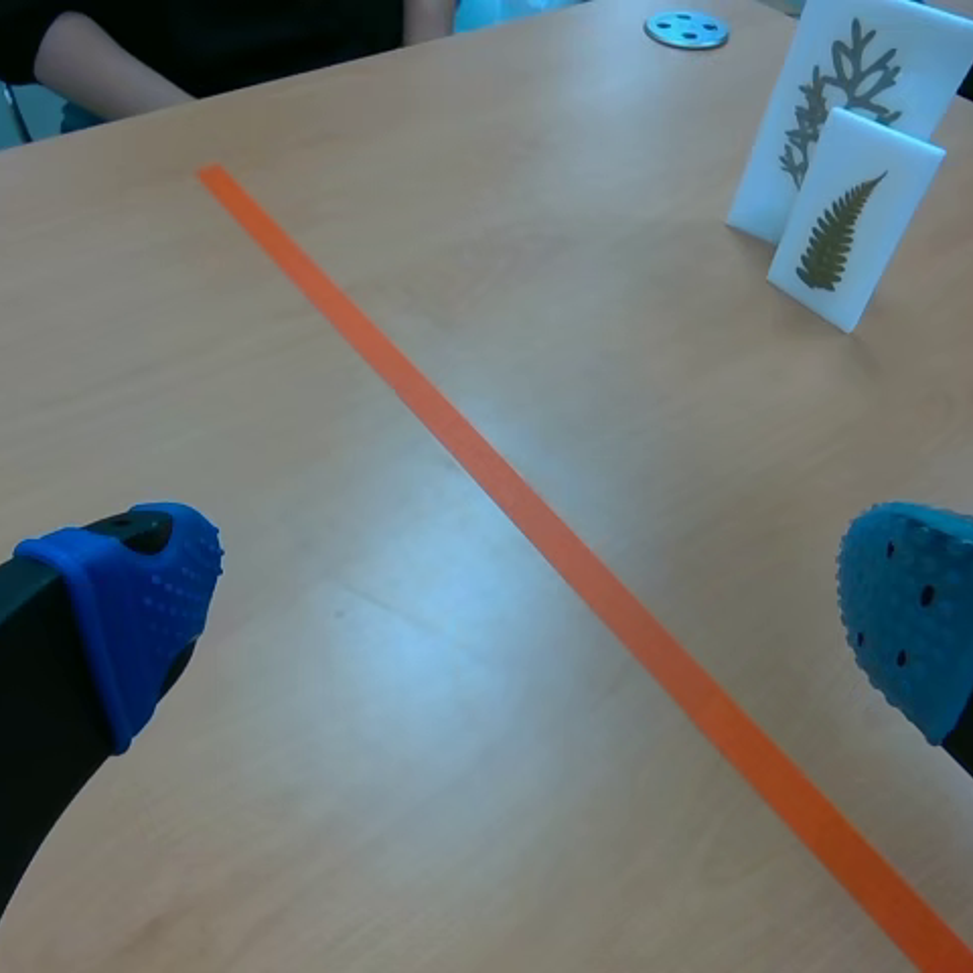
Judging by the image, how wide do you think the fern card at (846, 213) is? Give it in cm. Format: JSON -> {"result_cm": 6.1}
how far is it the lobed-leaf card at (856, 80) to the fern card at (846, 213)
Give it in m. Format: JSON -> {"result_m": 0.075}
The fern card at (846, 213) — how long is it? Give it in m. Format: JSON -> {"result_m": 0.102}
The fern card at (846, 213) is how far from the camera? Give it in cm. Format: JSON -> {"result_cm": 43.6}
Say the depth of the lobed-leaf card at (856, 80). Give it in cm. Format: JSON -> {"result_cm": 43.6}
